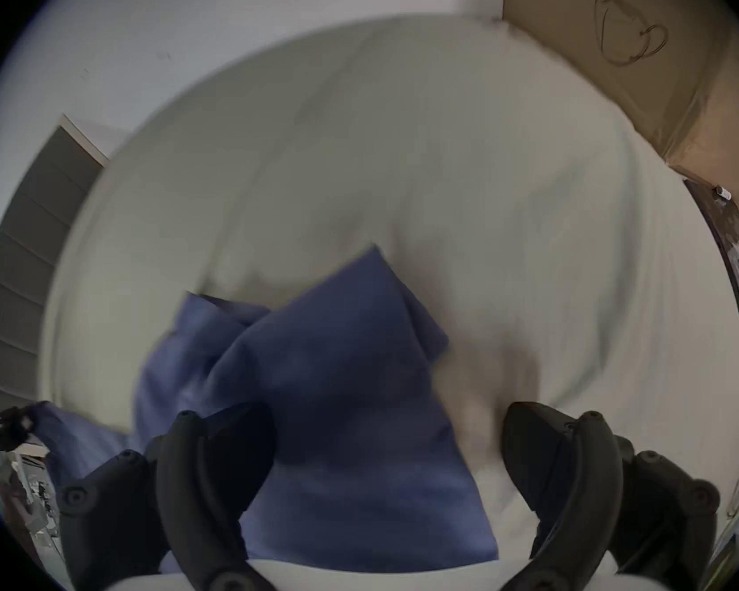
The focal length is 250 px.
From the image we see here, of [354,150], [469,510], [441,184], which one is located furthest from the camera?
[354,150]

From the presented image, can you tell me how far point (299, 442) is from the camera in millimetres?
82

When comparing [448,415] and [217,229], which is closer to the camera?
[448,415]

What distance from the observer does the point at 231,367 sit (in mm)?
89

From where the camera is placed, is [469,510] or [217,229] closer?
[469,510]

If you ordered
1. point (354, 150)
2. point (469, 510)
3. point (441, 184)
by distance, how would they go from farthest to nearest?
point (354, 150) > point (441, 184) > point (469, 510)

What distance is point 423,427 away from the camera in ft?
0.280

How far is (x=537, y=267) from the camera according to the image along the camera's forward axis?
98mm

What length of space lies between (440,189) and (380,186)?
0.032m

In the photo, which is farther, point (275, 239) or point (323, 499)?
point (275, 239)

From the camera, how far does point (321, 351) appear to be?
3.53 inches

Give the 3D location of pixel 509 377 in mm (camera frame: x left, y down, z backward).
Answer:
(-55, 33, -86)

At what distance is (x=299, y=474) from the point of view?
3.08 inches

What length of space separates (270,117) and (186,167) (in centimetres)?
10.1

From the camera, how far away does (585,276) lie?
3.61 inches

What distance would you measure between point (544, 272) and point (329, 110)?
0.197 metres

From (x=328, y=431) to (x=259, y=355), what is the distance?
0.039 m

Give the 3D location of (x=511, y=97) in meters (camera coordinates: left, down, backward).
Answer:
(-0.117, -0.169, -0.145)

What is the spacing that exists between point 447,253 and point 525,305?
4.2 centimetres

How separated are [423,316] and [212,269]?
124mm

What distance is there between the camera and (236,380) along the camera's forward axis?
8.9 centimetres

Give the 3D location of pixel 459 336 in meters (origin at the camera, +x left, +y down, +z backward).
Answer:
(-0.036, 0.016, -0.096)

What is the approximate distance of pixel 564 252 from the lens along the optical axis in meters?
0.098
